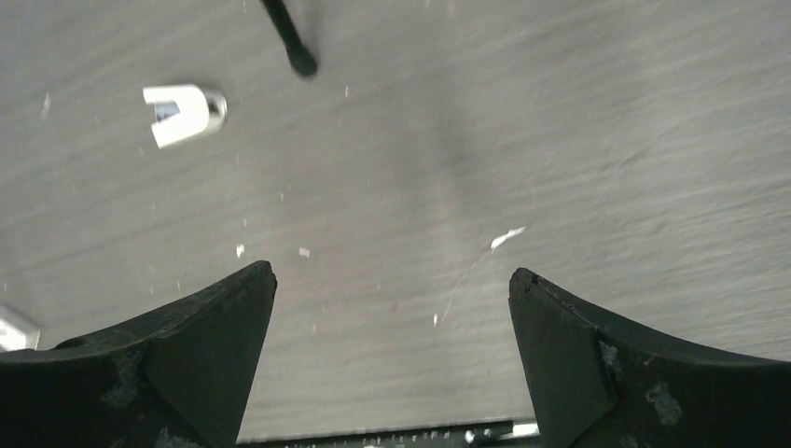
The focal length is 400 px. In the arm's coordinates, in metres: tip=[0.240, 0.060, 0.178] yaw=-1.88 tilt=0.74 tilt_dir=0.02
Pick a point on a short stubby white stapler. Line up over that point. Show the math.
Short stubby white stapler: at (183, 112)
Going straight down, the gripper lands at: (455, 208)
Gap right in the picture ≈ -0.216 m
Gap up in the picture ≈ 0.073 m
Picture right, in the arm's axes = (cos(yaw), sin(yaw)) = (cos(-1.88), sin(-1.88)) = (-0.304, -0.953)
Picture up, in the arm's axes = (-sin(yaw), cos(yaw)) = (0.953, -0.304)
Move = gap right * picture right + gap up * picture up = -0.216 * (-0.304, -0.953) + 0.073 * (0.953, -0.304) = (0.135, 0.184) m
New position = tip + move = (0.240, 0.060) + (0.135, 0.184) = (0.375, 0.244) m
Distance to move = sqrt(0.135^2 + 0.184^2) = 0.228 m
Already lined up (within 0.02 m)? 0.228 >= 0.02, so no
